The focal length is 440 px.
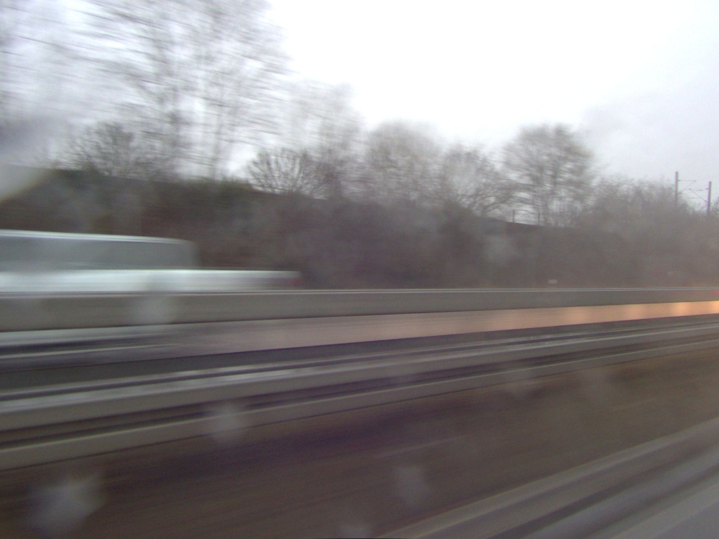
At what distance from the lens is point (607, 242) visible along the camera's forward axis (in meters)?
35.1

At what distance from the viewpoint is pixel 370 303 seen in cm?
356

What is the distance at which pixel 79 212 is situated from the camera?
20304mm

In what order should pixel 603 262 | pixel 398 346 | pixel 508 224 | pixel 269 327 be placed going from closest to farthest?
pixel 269 327 → pixel 398 346 → pixel 508 224 → pixel 603 262

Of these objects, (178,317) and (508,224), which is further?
(508,224)

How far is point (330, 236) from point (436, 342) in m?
17.9

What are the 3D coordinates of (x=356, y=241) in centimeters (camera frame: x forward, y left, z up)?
(2708, 20, 162)

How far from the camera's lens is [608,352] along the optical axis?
5.02 meters

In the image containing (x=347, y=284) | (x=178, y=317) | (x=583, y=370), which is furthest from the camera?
(x=583, y=370)

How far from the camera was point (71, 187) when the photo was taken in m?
20.2

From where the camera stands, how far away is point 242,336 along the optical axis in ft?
10.0

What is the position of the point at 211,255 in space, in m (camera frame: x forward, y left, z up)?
(6.49, 2.15, 0.20)

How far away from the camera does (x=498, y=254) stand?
3077 cm

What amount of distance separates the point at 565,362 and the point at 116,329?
4.14 metres

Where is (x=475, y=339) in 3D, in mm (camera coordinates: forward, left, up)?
(4503, -1189, -688)

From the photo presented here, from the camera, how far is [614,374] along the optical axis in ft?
19.0

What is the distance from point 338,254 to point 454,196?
8.20 meters

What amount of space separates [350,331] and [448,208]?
1003 inches

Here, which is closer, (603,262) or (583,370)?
(583,370)

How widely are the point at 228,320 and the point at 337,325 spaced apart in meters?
0.88

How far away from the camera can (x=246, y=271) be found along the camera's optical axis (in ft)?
22.1

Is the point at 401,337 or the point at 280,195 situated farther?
the point at 280,195

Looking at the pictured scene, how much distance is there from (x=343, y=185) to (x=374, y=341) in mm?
19295
